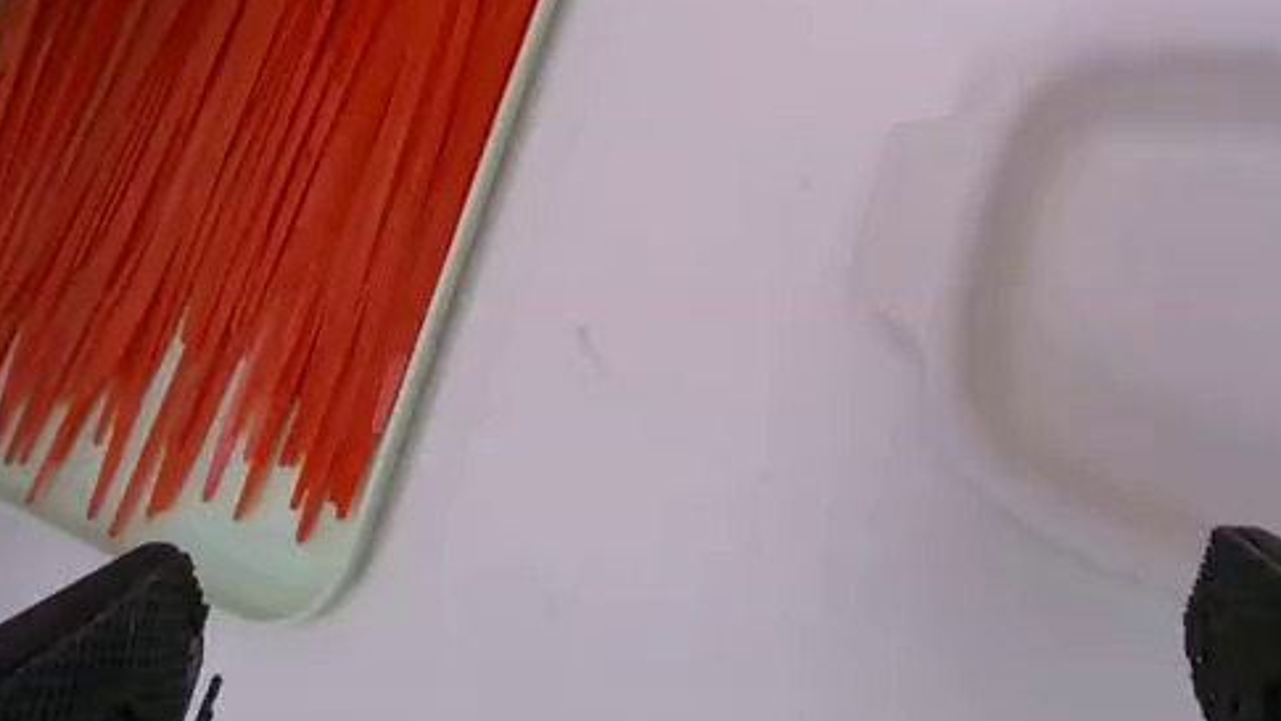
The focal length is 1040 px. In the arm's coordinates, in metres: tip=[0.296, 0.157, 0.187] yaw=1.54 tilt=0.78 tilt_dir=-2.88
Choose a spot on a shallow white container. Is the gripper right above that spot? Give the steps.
Shallow white container: at (1245, 312)
Spot straight below the gripper: (916, 543)
Offset right in the picture ≈ 0.095 m
Offset up in the picture ≈ 0.061 m
Picture right, in the arm's axes = (cos(yaw), sin(yaw)) = (cos(1.54), sin(1.54)) = (0.031, 1.000)
Picture up, in the arm's axes = (-sin(yaw), cos(yaw)) = (-1.000, 0.031)
Move = offset right × picture right + offset up × picture up = 0.095 × (0.031, 1.000) + 0.061 × (-1.000, 0.031) = (-0.058, 0.097) m
Goal = tip + move = (0.296, 0.157) + (-0.058, 0.097) = (0.238, 0.254) m
Distance to move = √((-0.058)² + 0.097²) = 0.113 m
Lined up (within 0.02 m)? 0.113 ≥ 0.02, so no
